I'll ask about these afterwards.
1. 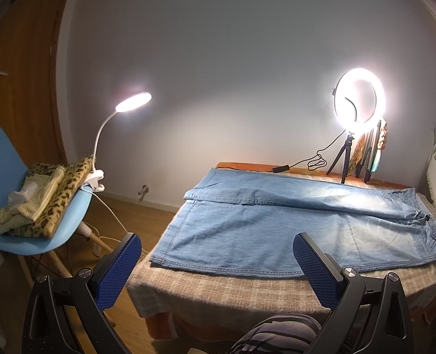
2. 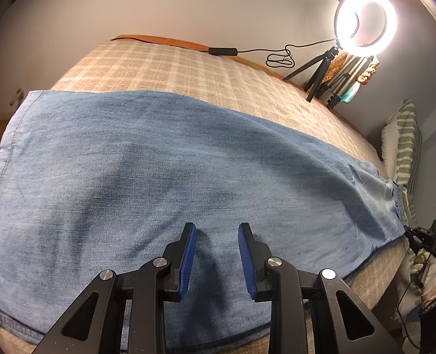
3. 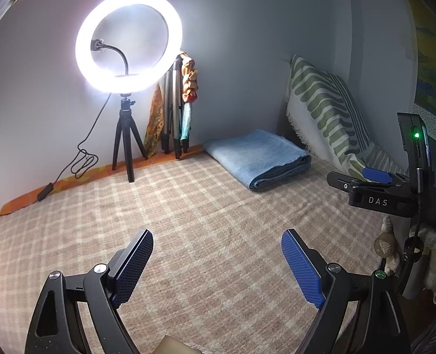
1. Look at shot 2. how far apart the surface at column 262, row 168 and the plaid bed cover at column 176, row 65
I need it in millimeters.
217 millimetres
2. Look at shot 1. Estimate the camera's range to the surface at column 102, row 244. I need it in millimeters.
567 millimetres
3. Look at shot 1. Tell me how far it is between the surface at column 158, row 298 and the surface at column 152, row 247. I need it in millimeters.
504 millimetres
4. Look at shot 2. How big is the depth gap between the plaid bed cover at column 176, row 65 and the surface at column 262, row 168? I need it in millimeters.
81 millimetres
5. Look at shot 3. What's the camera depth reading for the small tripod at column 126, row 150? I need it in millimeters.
373 millimetres
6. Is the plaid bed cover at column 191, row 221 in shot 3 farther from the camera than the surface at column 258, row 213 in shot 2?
yep
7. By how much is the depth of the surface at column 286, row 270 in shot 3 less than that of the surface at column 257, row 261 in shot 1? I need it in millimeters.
64 millimetres
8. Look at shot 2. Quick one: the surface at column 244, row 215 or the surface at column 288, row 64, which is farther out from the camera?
the surface at column 288, row 64
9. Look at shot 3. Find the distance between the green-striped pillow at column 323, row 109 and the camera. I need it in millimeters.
579 millimetres
